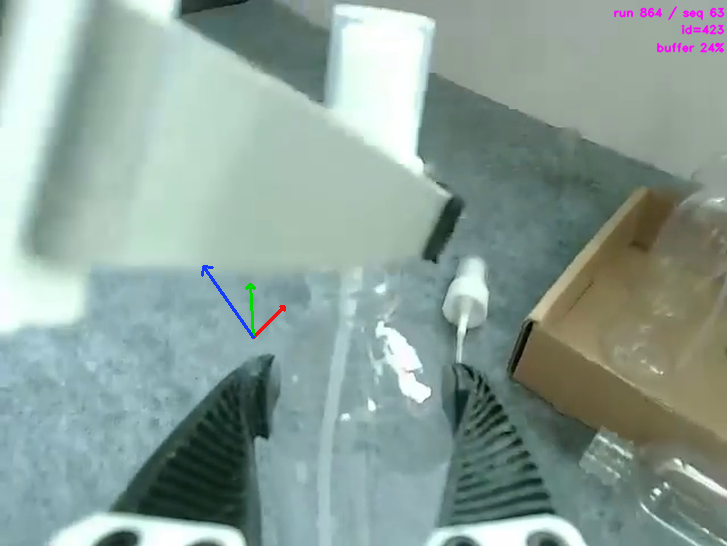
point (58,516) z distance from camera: 193 mm
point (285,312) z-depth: 274 mm
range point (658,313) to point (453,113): 252 mm
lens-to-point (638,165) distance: 407 mm
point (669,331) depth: 277 mm
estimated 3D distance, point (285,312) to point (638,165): 308 mm
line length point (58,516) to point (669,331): 297 mm
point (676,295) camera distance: 271 mm
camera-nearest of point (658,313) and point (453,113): point (658,313)
